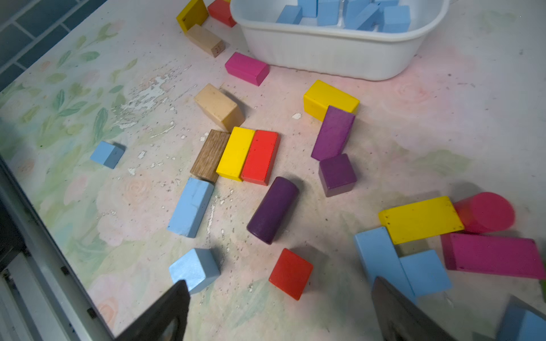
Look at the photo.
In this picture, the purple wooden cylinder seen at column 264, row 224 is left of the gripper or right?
left
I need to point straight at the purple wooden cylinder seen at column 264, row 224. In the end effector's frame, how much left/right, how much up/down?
0.012 m left; 0.032 m down
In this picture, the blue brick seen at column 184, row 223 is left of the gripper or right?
left
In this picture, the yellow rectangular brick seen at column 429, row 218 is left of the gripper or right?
right
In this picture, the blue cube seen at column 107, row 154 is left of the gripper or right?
left
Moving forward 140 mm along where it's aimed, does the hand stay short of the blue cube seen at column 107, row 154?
yes
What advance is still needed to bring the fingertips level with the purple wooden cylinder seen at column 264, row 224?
0.082 m
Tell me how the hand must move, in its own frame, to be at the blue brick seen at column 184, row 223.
0.102 m left; 0.049 m down; 0.105 m forward
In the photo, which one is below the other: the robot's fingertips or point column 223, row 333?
point column 223, row 333
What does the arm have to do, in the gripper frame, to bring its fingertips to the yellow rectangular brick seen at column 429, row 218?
0.137 m right; 0.020 m down; 0.078 m forward
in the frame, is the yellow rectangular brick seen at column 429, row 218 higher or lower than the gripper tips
higher
